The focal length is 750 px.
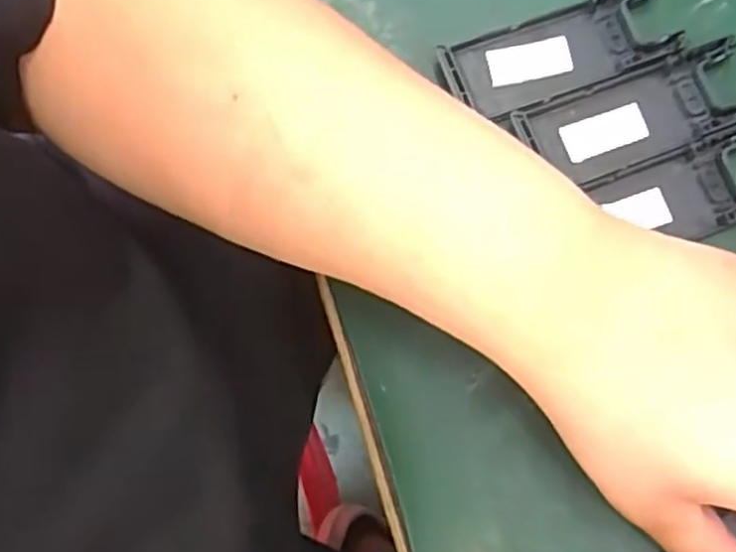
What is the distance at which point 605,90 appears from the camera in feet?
1.04

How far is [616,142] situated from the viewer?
1.032ft

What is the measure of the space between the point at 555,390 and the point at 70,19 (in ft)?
0.69

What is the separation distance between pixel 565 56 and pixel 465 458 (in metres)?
0.18

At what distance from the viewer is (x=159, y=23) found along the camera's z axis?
0.26 metres

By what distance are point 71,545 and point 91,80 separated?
0.541ft

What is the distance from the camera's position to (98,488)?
27.8cm

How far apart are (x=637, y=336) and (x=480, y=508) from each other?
0.358ft

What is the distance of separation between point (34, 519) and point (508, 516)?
171 millimetres

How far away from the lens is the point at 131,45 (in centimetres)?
25.9

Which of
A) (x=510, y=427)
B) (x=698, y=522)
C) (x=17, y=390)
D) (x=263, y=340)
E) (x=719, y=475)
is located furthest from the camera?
(x=263, y=340)

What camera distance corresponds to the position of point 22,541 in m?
0.26

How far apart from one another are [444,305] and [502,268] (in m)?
0.02

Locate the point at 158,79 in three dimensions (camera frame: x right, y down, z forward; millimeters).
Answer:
(-70, -66, 259)

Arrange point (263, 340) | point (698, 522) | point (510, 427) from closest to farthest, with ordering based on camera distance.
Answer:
point (698, 522) → point (510, 427) → point (263, 340)

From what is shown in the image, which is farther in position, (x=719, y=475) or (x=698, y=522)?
(x=698, y=522)

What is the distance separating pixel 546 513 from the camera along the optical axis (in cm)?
28.5

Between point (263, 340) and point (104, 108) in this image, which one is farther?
point (263, 340)

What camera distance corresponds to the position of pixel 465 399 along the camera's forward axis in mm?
300

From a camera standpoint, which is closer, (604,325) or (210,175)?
(604,325)

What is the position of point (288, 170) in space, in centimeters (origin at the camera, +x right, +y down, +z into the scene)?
(-2.6, -3.5, 25.0)

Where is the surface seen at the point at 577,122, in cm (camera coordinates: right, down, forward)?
(9.0, -6.5, 31.6)

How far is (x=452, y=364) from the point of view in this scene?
0.987 ft
